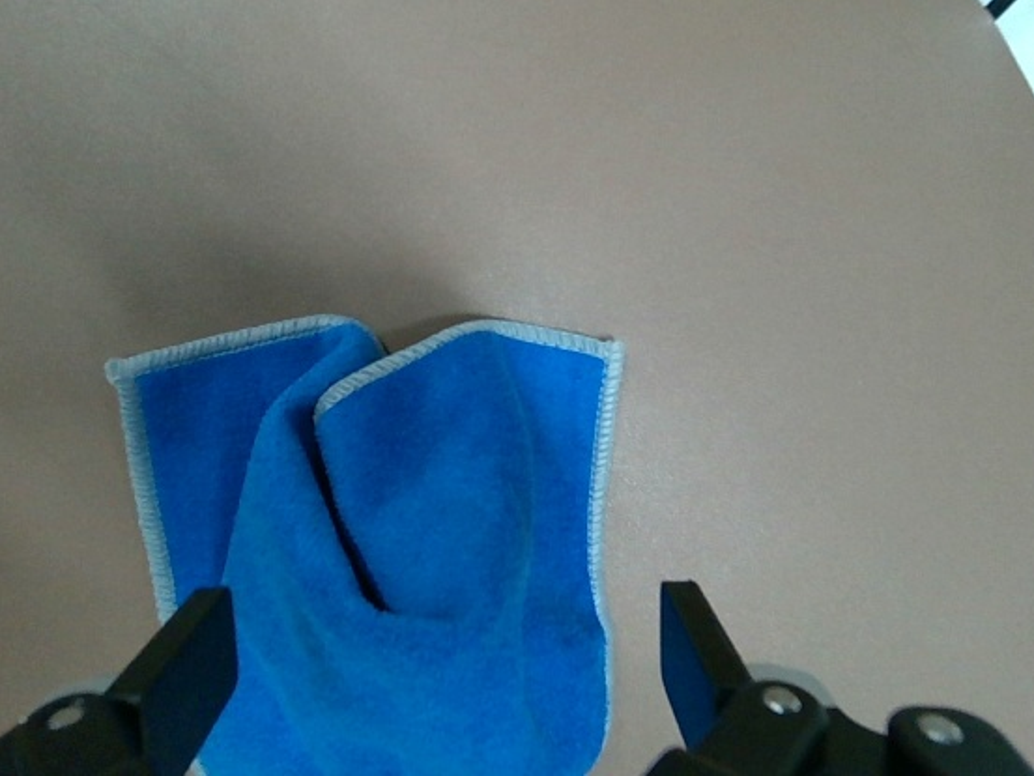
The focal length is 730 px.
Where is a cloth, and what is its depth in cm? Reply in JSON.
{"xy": [395, 509], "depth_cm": 20.6}
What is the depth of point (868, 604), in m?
0.254
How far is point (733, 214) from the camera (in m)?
0.246
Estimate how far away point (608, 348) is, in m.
0.240
